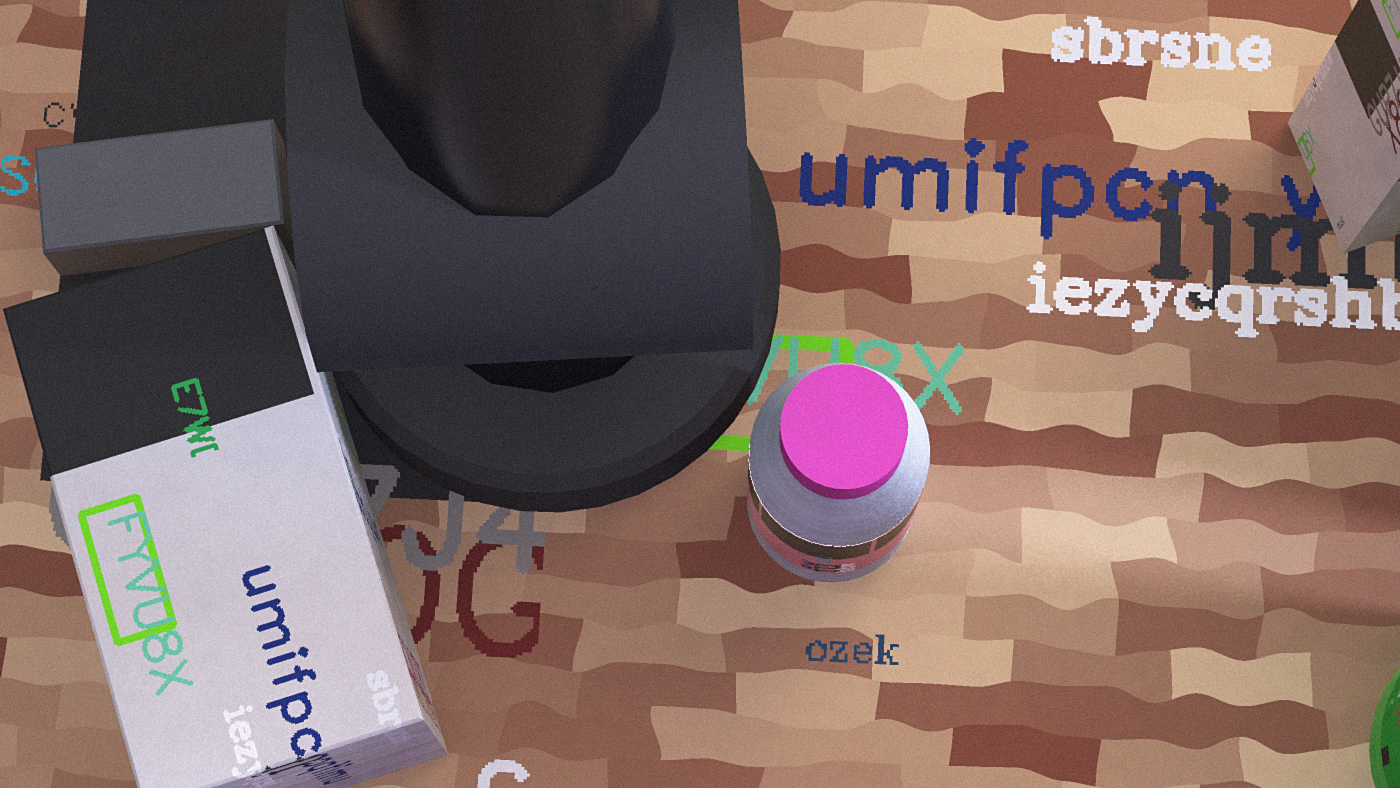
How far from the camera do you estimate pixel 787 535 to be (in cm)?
79.2

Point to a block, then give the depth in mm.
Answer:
(160, 194), 836 mm

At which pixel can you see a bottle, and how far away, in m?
[835,471], 0.751 m

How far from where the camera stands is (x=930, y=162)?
863mm

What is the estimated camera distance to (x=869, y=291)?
85.5 centimetres

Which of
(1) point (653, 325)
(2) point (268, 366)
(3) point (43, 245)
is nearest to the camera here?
(1) point (653, 325)

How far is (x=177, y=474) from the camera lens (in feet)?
2.521

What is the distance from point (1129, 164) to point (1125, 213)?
14mm

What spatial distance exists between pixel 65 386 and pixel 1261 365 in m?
0.311

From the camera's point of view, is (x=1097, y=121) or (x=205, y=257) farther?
(x=1097, y=121)

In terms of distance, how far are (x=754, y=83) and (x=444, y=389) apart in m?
0.127

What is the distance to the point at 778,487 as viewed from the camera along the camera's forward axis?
2.531 ft

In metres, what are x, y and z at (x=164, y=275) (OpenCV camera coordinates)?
(-0.130, -0.029, 0.779)

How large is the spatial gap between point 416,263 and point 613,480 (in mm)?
127

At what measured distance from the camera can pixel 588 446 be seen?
0.810 meters

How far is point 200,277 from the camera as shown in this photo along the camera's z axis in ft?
2.556

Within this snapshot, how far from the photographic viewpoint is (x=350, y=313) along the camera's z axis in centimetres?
71.0

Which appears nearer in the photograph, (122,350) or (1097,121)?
(122,350)

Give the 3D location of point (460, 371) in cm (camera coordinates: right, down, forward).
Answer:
(-6.1, -0.6, 81.4)
